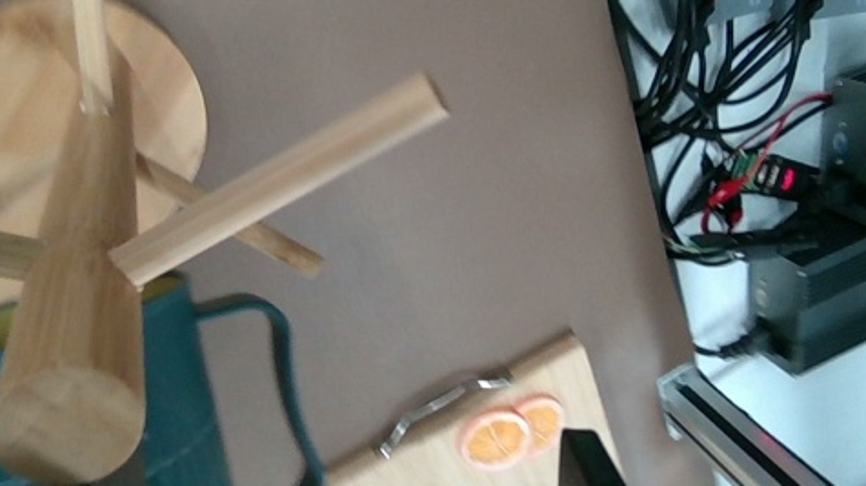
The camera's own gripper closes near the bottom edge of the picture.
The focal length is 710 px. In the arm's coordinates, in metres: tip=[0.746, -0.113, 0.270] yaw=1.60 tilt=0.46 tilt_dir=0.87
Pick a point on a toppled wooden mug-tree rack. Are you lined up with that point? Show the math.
Toppled wooden mug-tree rack: at (68, 412)
Spot straight below the gripper: (208, 145)
Offset right in the image ≈ -0.053 m
Offset up in the image ≈ 0.045 m, after correcting for the viewing angle (in raw pixels, the point is below the landing spot)
Image right, in the arm's axes = (cos(yaw), sin(yaw)) = (cos(1.60), sin(1.60)) = (-0.029, 1.000)
Image up, in the arm's axes = (-sin(yaw), cos(yaw)) = (-1.000, -0.029)
Move = offset right × image right + offset up × image up = -0.053 × (-0.029, 1.000) + 0.045 × (-1.000, -0.029) = (-0.043, -0.054) m
New position = tip + move = (0.746, -0.113) + (-0.043, -0.054) = (0.703, -0.167) m
Length of the move = √((-0.043)² + (-0.054)²) = 0.069 m
Lined up (within 0.02 m)? 0.069 ≥ 0.02, so no
